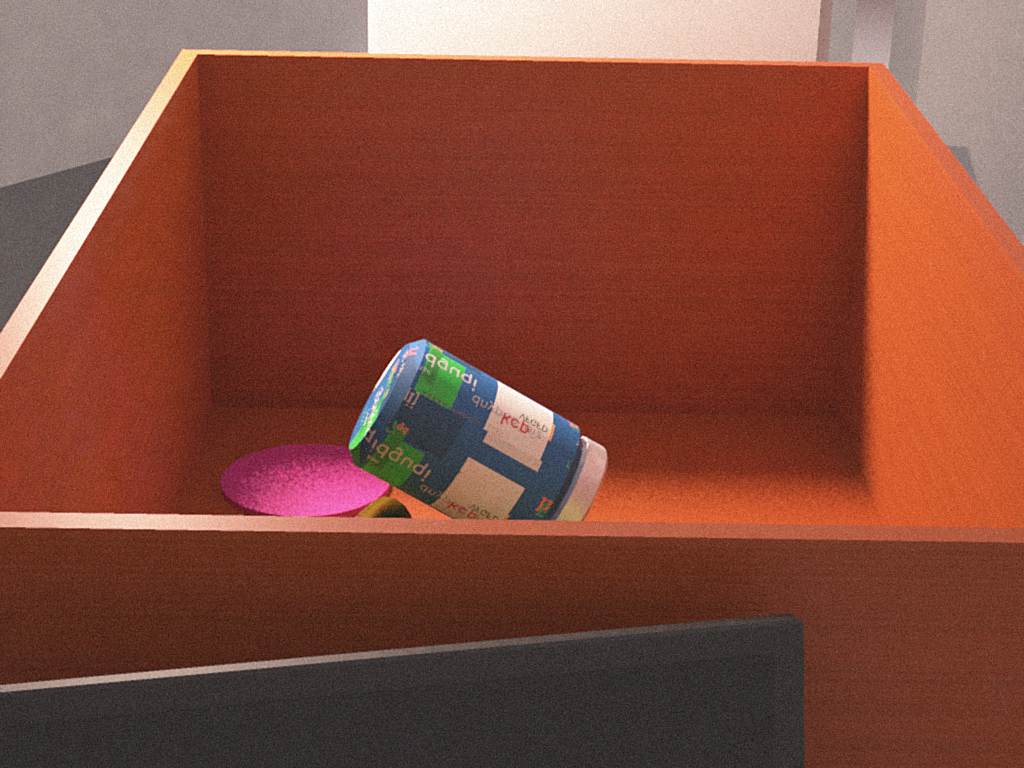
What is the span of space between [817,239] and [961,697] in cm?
59.5

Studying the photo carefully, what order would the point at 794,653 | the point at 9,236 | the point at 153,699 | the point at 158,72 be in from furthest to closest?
the point at 158,72 > the point at 9,236 > the point at 794,653 > the point at 153,699

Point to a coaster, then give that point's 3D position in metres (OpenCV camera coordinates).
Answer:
[300,482], at (-0.117, 0.055, 1.094)

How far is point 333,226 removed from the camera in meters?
1.156

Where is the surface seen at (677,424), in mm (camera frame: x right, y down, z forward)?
(100, 24, 1189)

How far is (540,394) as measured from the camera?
119.8 cm

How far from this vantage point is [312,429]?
1.171 meters

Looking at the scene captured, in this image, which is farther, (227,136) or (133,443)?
(227,136)

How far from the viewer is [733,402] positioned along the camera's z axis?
120.1cm

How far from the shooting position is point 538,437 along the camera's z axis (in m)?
0.984

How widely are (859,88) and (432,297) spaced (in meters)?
0.276

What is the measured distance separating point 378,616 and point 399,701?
0.192ft

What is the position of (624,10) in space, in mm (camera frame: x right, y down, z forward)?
(72, -238, 1257)

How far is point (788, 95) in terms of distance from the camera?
1.127 metres

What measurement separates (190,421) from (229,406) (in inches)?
3.42

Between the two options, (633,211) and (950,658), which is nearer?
(950,658)

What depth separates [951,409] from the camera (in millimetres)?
911

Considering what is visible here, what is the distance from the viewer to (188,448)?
1.108 m
